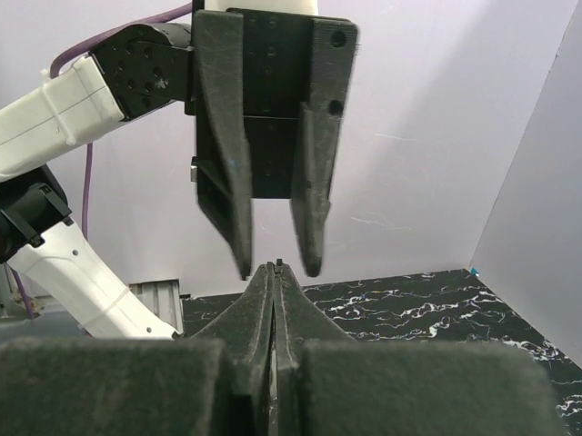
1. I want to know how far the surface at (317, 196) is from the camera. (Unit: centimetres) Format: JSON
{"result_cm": 17.7}
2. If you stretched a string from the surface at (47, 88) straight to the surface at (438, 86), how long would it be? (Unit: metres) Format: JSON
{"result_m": 0.675}
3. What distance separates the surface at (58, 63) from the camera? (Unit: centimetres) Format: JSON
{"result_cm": 32.2}
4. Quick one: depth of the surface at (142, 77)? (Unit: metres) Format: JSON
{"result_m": 0.277}
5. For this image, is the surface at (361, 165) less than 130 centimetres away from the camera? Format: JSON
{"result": true}
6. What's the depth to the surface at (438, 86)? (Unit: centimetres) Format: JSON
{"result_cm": 76.2}
